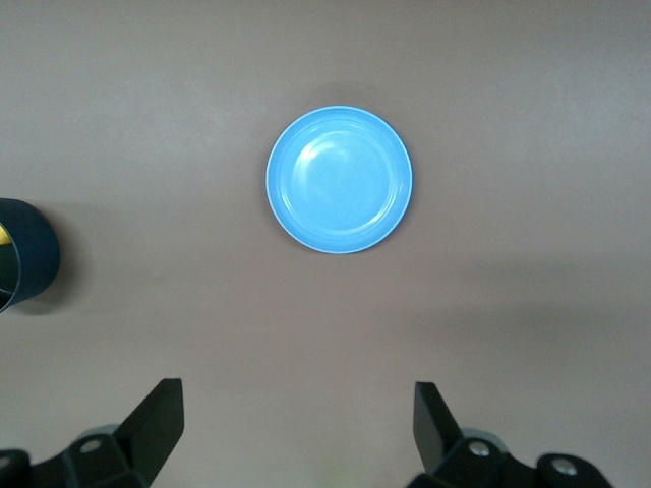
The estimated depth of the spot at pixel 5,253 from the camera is 61 centimeters.
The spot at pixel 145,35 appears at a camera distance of 54 centimeters.
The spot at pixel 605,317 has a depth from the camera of 57 centimeters.
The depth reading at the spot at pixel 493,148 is 54 centimeters.
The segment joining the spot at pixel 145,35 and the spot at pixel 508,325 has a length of 67 centimeters.
